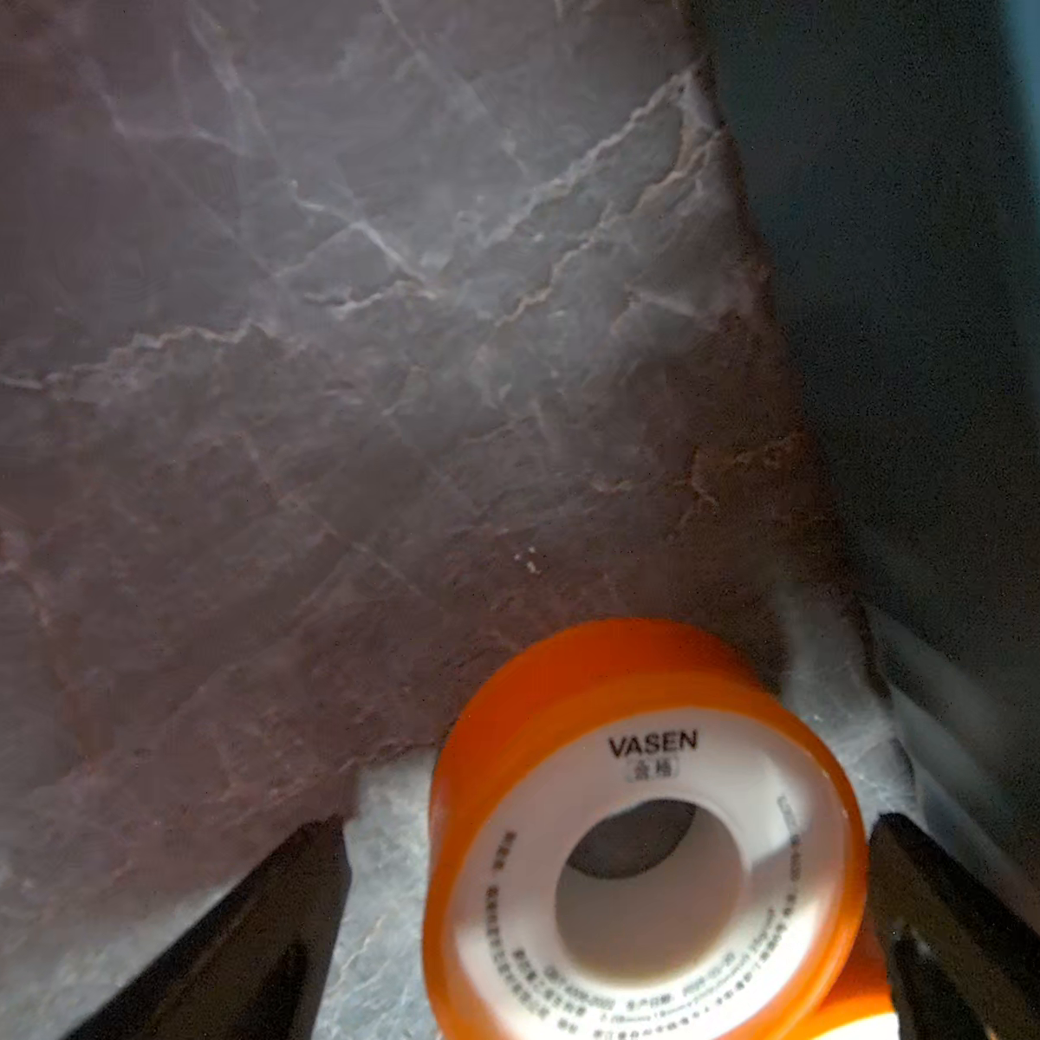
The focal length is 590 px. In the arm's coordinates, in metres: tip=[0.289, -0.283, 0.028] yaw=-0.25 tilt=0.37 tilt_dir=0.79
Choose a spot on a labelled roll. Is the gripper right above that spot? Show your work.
Labelled roll: at (646, 825)
Spot straight below the gripper: (586, 784)
Offset right in the image ≈ 0.011 m
Offset up in the image ≈ -0.008 m
Image right, in the arm's axes = (cos(yaw), sin(yaw)) = (cos(-0.25), sin(-0.25)) = (0.969, -0.247)
Image up, in the arm's axes = (-sin(yaw), cos(yaw)) = (0.247, 0.969)
Move = offset right × image right + offset up × image up = 0.011 × (0.969, -0.247) + (-0.008) × (0.247, 0.969) = (0.009, -0.010) m
New position = tip + move = (0.289, -0.283) + (0.009, -0.010) = (0.298, -0.293) m
Distance to move = √(0.009² + (-0.010)²) = 0.013 m
Lined up (within 0.02 m)? 0.013 < 0.02, so yes
